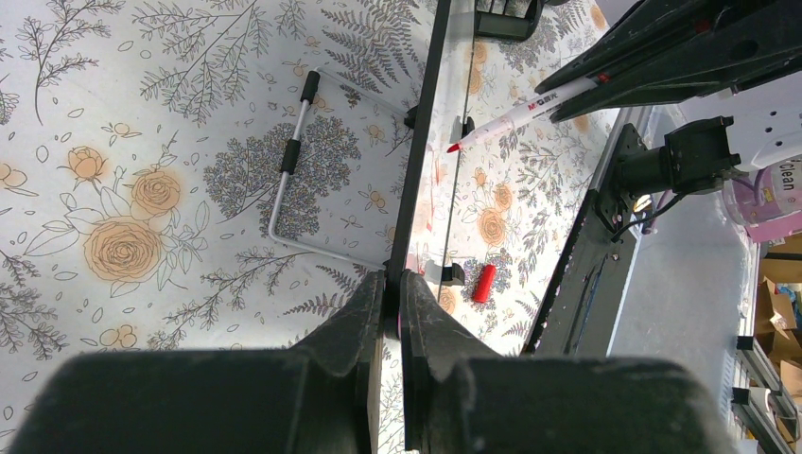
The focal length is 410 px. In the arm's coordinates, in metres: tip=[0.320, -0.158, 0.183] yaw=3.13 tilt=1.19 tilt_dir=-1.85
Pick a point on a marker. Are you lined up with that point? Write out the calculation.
Marker: pixel (538, 106)
Going straight down, the gripper lands at: (265, 304)
Gap right in the image ≈ 0.076 m
Gap up in the image ≈ 0.092 m
Image right, in the arm's axes = (cos(yaw), sin(yaw)) = (cos(3.13), sin(3.13)) = (-1.000, 0.012)
Image up, in the arm's axes = (-sin(yaw), cos(yaw)) = (-0.012, -1.000)
Move = gap right · image right + gap up · image up = 0.076 · (-1.000, 0.012) + 0.092 · (-0.012, -1.000) = (-0.077, -0.091) m
New position = tip + move = (0.320, -0.158) + (-0.077, -0.091) = (0.243, -0.249) m
Distance to move = √((-0.077)² + (-0.091)²) = 0.119 m
Lined up (within 0.02 m)? 0.119 ≥ 0.02, so no
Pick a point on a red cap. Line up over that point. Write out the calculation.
Red cap: pixel (488, 273)
Going straight down, the gripper lands at: (265, 304)
Gap right in the image ≈ 0.217 m
Gap up in the image ≈ 0.039 m
Image right, in the arm's axes = (cos(yaw), sin(yaw)) = (cos(3.13), sin(3.13)) = (-1.000, 0.012)
Image up, in the arm's axes = (-sin(yaw), cos(yaw)) = (-0.012, -1.000)
Move = gap right · image right + gap up · image up = 0.217 · (-1.000, 0.012) + 0.039 · (-0.012, -1.000) = (-0.217, -0.036) m
New position = tip + move = (0.320, -0.158) + (-0.217, -0.036) = (0.103, -0.194) m
Distance to move = √((-0.217)² + (-0.036)²) = 0.220 m
Lined up to begin with (within 0.02 m)? 0.220 ≥ 0.02, so no
